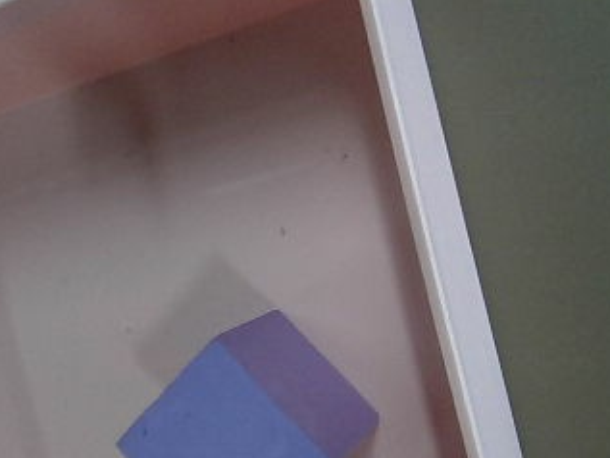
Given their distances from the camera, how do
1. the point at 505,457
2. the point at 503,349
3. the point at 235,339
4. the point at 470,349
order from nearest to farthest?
the point at 470,349 → the point at 505,457 → the point at 235,339 → the point at 503,349

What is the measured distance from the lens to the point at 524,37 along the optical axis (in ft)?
1.076

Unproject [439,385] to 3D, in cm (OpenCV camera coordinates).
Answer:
(5.2, 6.1, 34.6)

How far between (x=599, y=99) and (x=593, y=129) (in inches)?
0.43

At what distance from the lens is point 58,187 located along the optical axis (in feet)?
1.303

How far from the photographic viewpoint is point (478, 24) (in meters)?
0.333

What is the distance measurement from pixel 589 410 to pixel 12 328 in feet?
0.839

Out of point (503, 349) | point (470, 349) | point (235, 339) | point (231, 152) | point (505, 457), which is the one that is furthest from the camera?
point (231, 152)

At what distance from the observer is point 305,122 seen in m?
0.356

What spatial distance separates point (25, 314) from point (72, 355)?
30 millimetres

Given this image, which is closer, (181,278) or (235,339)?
(235,339)

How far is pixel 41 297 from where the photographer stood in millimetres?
405

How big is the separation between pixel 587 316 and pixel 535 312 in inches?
0.72

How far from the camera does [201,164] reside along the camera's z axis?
373 millimetres

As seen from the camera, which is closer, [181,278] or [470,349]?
[470,349]

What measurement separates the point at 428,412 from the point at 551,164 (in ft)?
0.347

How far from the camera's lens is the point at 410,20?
322 millimetres

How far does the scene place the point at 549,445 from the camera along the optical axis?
1.102 feet

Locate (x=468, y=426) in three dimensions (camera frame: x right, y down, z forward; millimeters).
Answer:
(44, 53, 241)

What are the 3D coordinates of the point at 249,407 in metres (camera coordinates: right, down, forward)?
(-0.019, 0.062, 0.306)

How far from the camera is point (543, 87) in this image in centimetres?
32.7

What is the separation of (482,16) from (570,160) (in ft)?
0.204

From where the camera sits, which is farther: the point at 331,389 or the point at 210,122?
the point at 210,122
